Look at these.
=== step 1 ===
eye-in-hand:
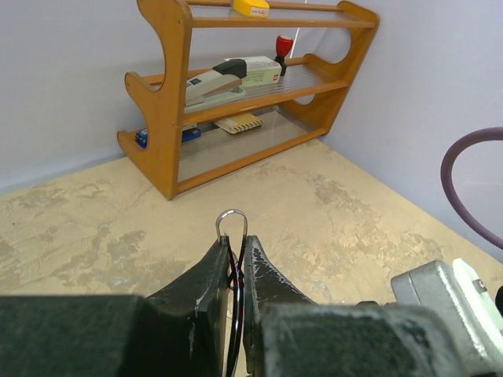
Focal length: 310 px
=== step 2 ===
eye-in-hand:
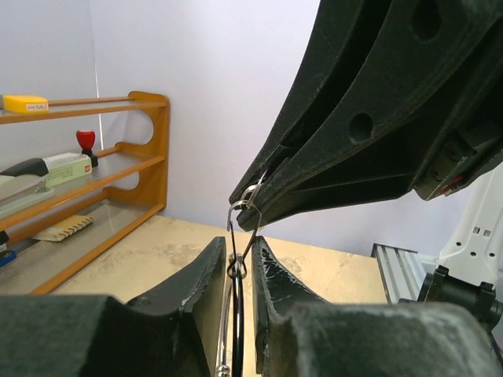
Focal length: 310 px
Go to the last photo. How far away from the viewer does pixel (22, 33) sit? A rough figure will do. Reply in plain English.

Depth: 57 centimetres.

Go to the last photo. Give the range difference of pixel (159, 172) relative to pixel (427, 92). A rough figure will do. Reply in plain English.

Around 73 centimetres, I think.

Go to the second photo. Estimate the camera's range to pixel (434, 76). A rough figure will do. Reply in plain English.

Roughly 7 centimetres.

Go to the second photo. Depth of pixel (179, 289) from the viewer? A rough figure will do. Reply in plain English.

I'd estimate 8 centimetres.

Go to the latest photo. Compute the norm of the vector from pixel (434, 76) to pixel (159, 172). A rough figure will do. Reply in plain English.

Straight line: 79 centimetres.

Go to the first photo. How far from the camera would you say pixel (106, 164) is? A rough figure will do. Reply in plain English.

That's 57 centimetres.

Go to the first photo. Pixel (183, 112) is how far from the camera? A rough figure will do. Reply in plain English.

42 centimetres, roughly.

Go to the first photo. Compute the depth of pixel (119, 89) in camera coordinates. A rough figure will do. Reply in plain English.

I'd say 55 centimetres.

